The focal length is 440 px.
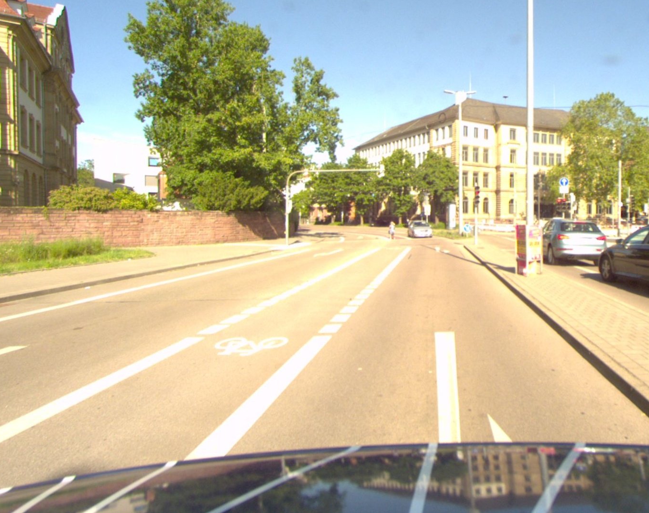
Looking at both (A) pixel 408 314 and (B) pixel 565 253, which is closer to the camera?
(A) pixel 408 314

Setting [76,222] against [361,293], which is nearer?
[361,293]

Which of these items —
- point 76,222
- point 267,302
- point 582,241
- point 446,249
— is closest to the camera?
point 267,302

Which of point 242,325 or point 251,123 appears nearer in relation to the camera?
point 242,325

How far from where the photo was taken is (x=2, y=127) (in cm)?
3556

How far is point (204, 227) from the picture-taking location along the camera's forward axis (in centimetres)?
3225

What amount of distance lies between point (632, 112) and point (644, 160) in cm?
773

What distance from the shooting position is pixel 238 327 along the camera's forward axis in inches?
311

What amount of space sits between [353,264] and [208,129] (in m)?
21.0

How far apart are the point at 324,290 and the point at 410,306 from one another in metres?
3.26

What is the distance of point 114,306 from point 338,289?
15.8 ft

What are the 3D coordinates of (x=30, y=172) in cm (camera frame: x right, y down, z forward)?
(-2175, -680, 4042)

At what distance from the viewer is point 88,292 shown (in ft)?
44.7

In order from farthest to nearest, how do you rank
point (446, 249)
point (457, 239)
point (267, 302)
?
point (457, 239)
point (446, 249)
point (267, 302)

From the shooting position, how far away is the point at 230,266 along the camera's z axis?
19.0 metres

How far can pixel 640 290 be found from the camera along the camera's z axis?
8657 mm

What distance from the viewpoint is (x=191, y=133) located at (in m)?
40.4

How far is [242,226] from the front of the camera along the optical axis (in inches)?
1390

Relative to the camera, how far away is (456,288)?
10.2 m

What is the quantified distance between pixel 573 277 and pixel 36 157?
4493 cm

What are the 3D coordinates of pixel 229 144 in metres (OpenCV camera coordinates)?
(-6.46, -8.35, 34.63)

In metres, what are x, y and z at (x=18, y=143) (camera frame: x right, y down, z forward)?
(-20.36, -8.07, 36.32)

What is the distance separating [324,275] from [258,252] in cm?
1112
